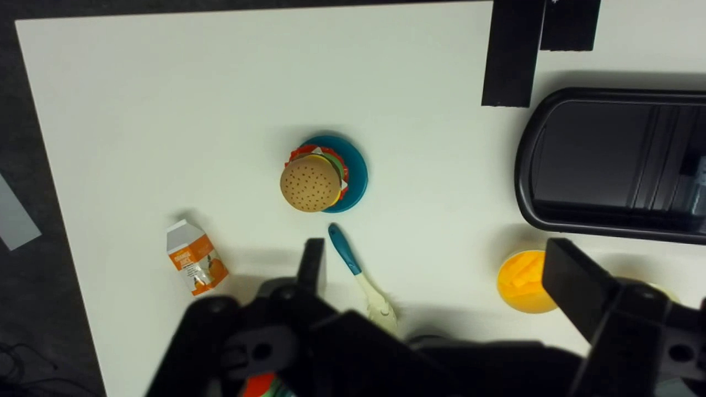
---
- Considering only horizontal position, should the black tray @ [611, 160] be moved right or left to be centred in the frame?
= left
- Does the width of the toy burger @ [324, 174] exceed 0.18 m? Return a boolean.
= False
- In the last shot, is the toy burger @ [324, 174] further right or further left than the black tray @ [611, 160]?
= left
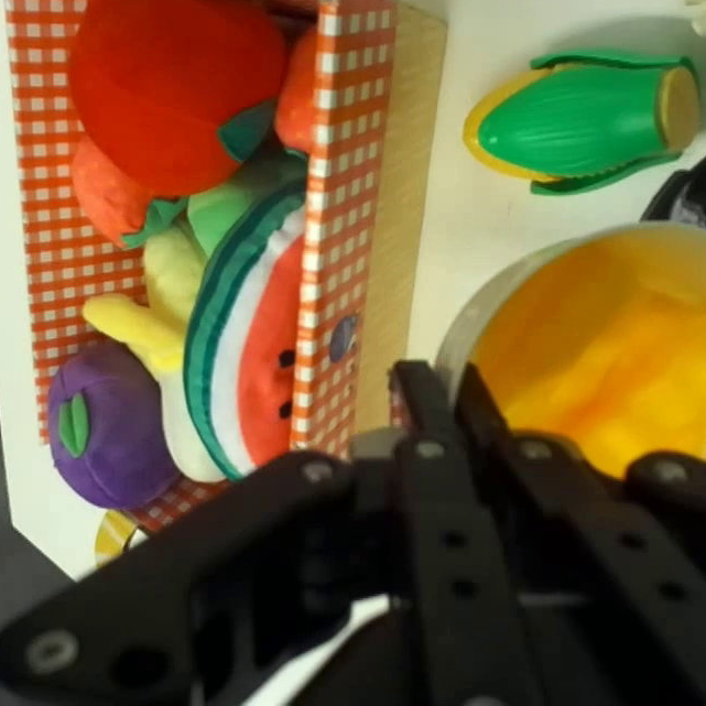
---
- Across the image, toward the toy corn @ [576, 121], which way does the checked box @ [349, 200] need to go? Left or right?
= right
